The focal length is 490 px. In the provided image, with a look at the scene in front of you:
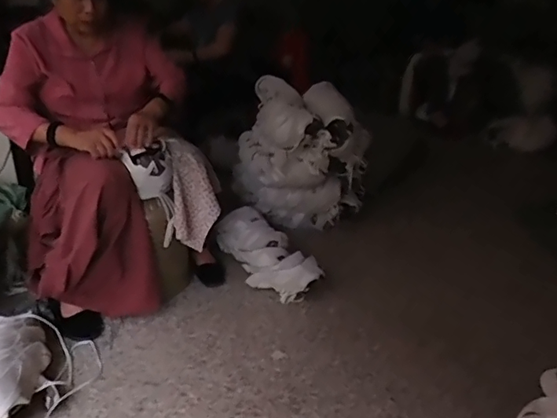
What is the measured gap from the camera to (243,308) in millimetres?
1400

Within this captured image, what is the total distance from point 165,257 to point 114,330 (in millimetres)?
234

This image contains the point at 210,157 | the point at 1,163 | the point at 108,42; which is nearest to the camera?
the point at 108,42

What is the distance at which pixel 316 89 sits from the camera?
1.916 m

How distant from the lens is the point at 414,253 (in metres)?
1.788

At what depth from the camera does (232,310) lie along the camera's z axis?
54.93 inches

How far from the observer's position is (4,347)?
106.0cm

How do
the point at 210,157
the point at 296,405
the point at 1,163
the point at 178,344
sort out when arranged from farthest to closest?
the point at 210,157 → the point at 1,163 → the point at 178,344 → the point at 296,405

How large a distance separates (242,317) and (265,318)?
0.064m

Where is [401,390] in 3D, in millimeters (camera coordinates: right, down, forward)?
(282, 417, 1126)

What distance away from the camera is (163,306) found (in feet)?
4.558

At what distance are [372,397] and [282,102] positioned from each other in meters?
1.032

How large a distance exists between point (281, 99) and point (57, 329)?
1035mm

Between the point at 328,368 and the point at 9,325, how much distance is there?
76.3 cm

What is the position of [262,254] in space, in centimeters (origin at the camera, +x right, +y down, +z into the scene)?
(-4.8, 13.8, 149.3)

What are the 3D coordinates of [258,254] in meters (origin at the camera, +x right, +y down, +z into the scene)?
(-0.060, 0.140, 1.492)

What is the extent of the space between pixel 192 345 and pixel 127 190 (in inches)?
17.22

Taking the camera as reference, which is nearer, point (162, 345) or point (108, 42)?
point (162, 345)

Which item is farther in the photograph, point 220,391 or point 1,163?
point 1,163

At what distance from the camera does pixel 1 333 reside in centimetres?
110.3

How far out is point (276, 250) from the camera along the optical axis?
150.8 cm

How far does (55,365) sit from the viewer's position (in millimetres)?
1176

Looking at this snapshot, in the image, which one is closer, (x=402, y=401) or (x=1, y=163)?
(x=402, y=401)
